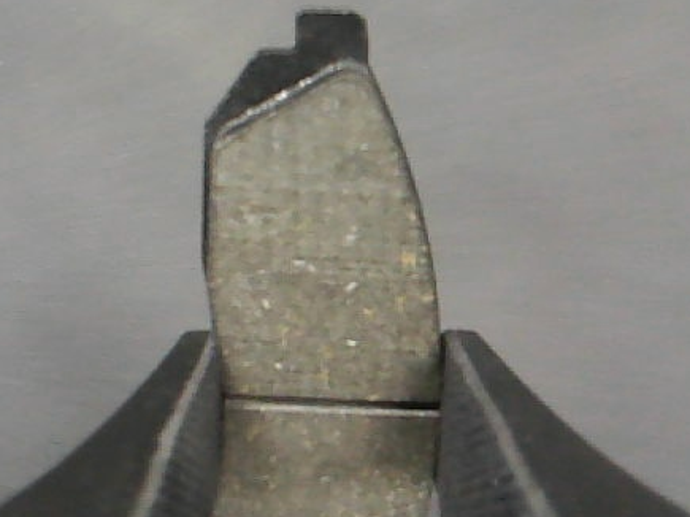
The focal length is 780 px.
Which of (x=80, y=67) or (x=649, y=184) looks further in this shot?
(x=80, y=67)

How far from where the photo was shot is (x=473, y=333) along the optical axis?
12.0 cm

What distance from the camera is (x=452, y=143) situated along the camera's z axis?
0.250m

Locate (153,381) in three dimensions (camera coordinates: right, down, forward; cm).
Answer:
(-2.4, 1.5, 9.9)

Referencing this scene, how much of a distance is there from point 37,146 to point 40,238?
3.5cm

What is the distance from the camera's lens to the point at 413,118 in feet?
0.837

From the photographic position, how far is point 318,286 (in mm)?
110

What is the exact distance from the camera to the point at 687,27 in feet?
0.799

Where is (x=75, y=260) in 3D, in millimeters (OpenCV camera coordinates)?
(-93, 1, 271)

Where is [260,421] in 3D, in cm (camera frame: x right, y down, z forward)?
(-1.2, 2.4, 11.6)

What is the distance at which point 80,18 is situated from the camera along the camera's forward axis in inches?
11.48

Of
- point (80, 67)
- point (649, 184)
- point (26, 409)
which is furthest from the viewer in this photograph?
point (80, 67)

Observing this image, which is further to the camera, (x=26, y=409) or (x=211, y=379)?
(x=26, y=409)

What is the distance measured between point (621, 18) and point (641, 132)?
0.129 feet

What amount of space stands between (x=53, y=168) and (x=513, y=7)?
171 millimetres

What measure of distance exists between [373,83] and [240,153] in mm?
20

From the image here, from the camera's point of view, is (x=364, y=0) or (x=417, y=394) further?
(x=364, y=0)

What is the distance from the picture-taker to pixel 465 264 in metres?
0.240

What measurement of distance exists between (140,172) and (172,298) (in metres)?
0.048

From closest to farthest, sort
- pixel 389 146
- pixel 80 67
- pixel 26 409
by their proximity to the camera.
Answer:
1. pixel 389 146
2. pixel 26 409
3. pixel 80 67

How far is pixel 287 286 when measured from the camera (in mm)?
110

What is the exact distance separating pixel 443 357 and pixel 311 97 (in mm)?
42

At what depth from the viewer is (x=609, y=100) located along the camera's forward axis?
0.243 m
